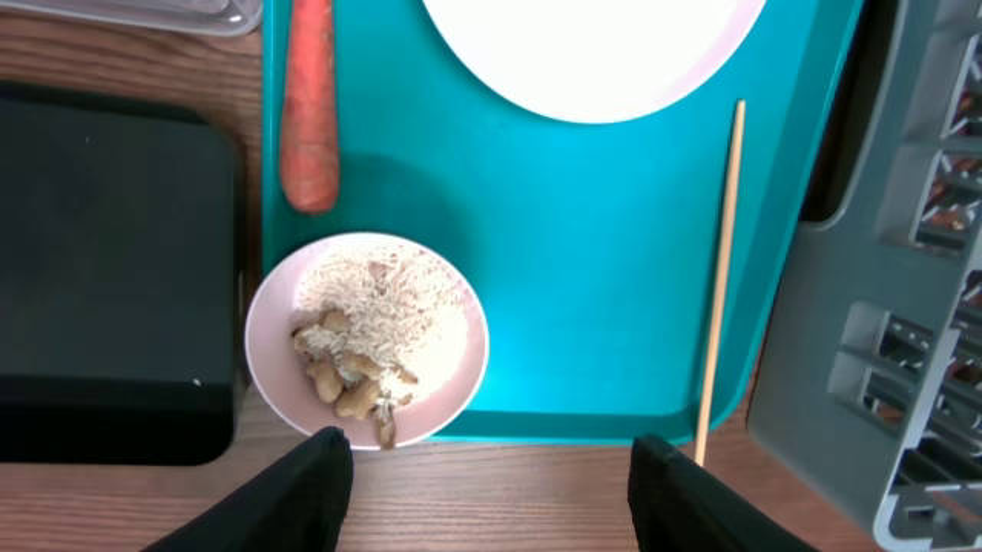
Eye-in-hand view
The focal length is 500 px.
**To centre the grey dish rack @ 867,396 in the photo, should the grey dish rack @ 867,396 be slid left or right, as seen from the camera?**
Left

**Suppose the picture is rotated 270 degrees clockwise. Is the orange carrot then in the bottom or top half?**
Bottom

**Hand placement for shoving the orange carrot toward the gripper: right or left side of it, from the camera's view?**
Left

